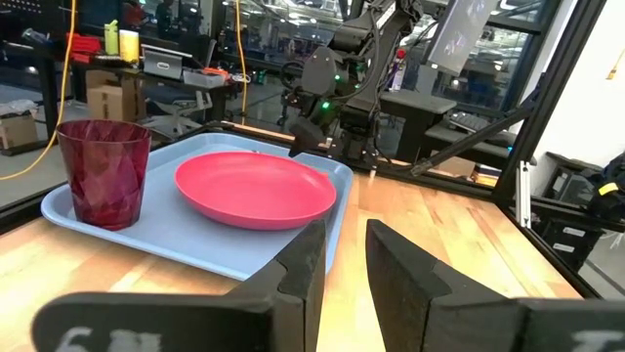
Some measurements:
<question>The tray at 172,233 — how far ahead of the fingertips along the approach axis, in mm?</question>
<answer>257 mm or so.</answer>
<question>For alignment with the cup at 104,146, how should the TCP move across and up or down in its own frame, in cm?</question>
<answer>Move the gripper 23.4 cm left and 2.5 cm down.</answer>
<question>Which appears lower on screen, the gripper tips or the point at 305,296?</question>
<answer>The point at 305,296 is lower in the photo.</answer>
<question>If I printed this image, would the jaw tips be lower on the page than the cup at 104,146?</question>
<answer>Yes.</answer>
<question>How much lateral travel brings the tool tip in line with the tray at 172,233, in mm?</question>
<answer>That's 193 mm left.</answer>
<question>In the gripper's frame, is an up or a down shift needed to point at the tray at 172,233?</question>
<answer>The gripper should go down.</answer>
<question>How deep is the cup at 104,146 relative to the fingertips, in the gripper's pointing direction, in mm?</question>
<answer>Close to 227 mm.</answer>
